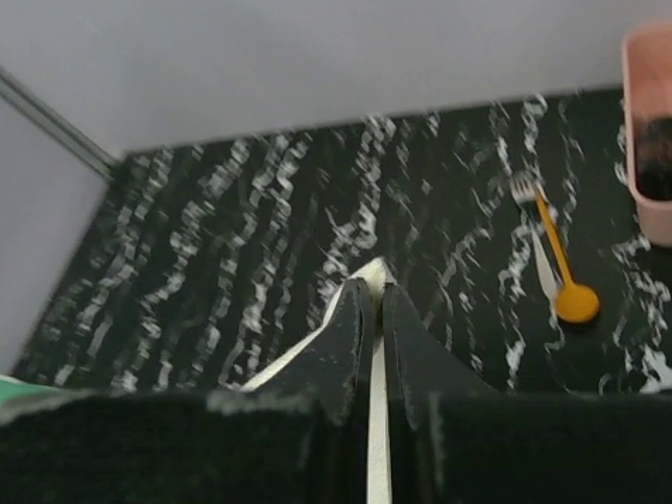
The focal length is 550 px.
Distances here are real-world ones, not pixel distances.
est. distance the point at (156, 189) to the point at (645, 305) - 73 cm.
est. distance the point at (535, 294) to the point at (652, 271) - 11 cm.
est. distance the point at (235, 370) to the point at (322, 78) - 39 cm.
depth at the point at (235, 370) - 66 cm.
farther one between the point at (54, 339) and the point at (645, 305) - The point at (54, 339).
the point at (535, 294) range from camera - 55 cm.
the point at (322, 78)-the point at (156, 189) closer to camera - The point at (322, 78).
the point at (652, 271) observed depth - 50 cm.
